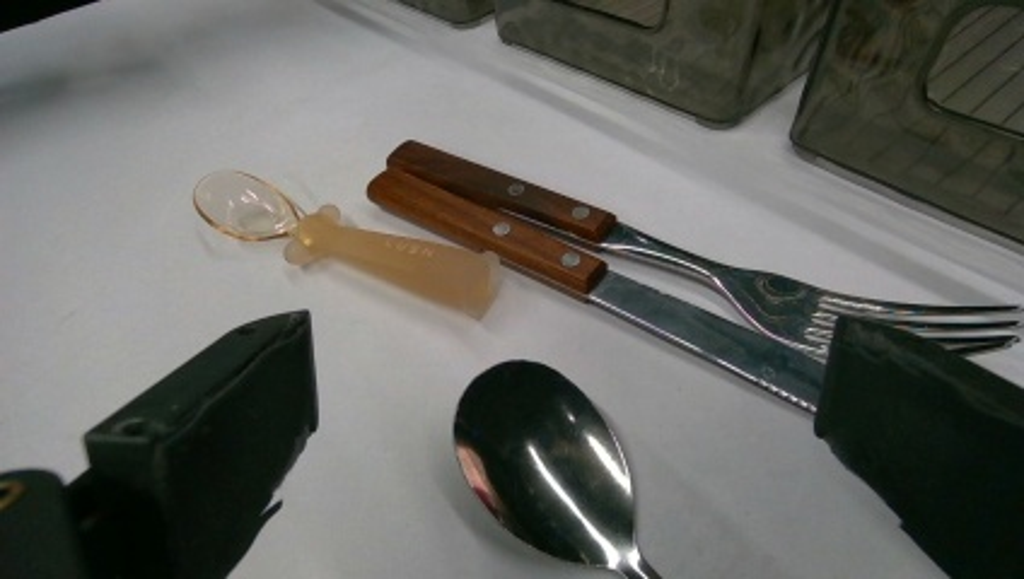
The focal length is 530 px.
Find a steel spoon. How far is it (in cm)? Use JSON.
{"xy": [542, 464], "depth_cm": 11.7}
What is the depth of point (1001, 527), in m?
0.06
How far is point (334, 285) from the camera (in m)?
0.18
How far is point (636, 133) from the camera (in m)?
0.21
